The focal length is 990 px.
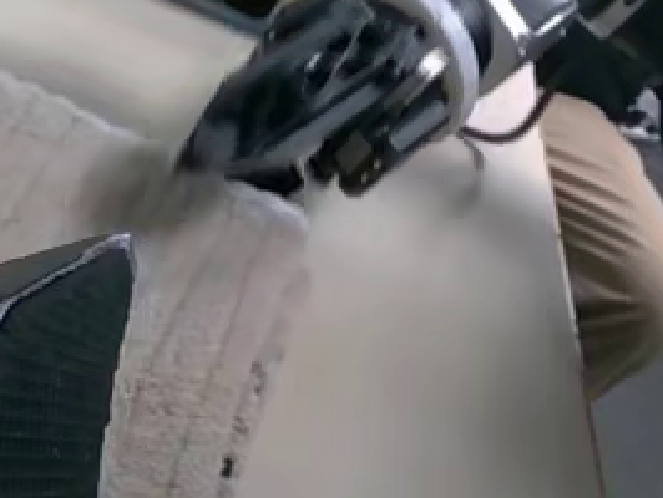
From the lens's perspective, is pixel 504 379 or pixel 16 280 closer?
pixel 16 280

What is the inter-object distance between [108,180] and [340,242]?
0.10 meters

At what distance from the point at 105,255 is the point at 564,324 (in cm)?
29.2

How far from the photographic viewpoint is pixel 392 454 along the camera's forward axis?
0.911 ft

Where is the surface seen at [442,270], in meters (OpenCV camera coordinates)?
(0.041, 0.008, 0.365)

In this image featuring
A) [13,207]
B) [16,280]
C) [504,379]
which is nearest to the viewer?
[16,280]

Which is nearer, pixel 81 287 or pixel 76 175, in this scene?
pixel 81 287

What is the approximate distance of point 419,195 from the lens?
403 mm

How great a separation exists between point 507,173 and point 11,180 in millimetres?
248

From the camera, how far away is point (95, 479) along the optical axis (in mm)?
95

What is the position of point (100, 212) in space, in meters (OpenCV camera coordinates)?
(-0.063, -0.010, 0.275)

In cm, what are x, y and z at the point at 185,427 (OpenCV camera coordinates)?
(-3.3, 4.1, 23.0)

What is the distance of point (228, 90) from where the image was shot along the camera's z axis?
293 millimetres

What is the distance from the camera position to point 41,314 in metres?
0.08

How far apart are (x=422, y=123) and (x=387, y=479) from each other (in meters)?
0.11

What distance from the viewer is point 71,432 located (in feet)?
0.29

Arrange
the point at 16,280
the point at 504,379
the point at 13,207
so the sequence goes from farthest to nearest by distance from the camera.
the point at 504,379 → the point at 13,207 → the point at 16,280

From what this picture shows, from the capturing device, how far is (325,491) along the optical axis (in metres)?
0.26

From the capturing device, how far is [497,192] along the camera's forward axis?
0.43m

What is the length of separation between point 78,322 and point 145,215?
0.19 meters

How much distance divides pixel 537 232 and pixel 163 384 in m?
0.22

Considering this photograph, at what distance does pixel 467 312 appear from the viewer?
1.145 ft
